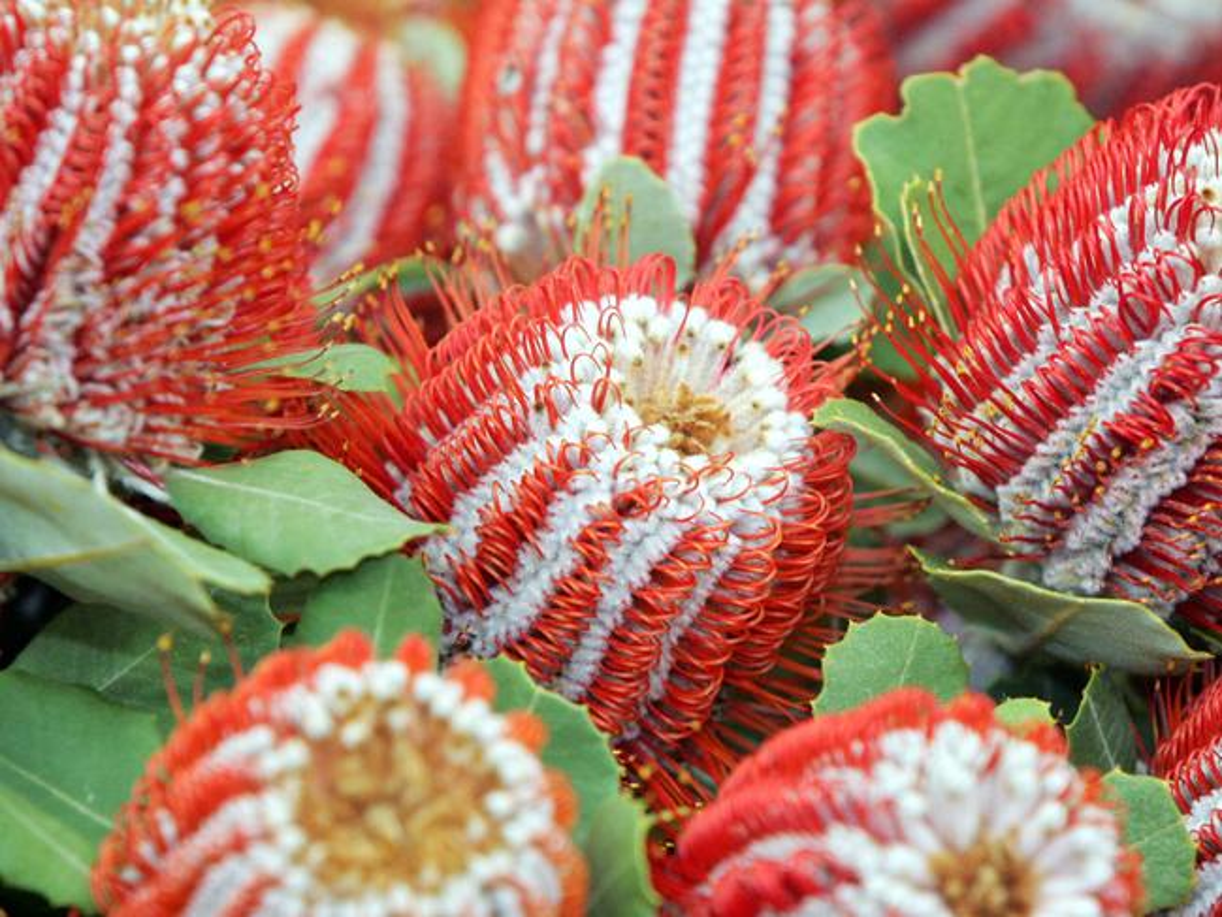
[request] which of the green leaf @ (1061, 620) and the yellow pollen center @ (396, 803) does the camera see from farther away
Options: the green leaf | the yellow pollen center
[reply] the green leaf
[request] I'm wondering how far point (571, 110) is from the yellow pollen center @ (396, 803).
Options: 14.3cm | 20.6cm | 9.9cm
[reply] 20.6cm
[request] How far is it from the flower head dome @ (627, 505) over to point (761, 477)?
Options: 2.5cm | 6.6cm | 10.8cm | 4.1cm
[reply] 2.5cm
[request] Give the depth of the flower head dome @ (627, 505) relative to the camera.
Options: 61.1cm | 38.6cm
[reply] 38.6cm
[request] So how far away from us is point (19, 183) in this picture?
Options: 36.1cm | 74.5cm
[reply] 36.1cm
[request] What depth does the camera see point (571, 110) at?
Options: 48.2cm | 6.7cm | 25.0cm | 12.9cm
[reply] 48.2cm
[request] Report the point-to-point distance between point (19, 183) and the green leaf @ (1061, 620).
Options: 19.6cm | 35.9cm
[reply] 19.6cm
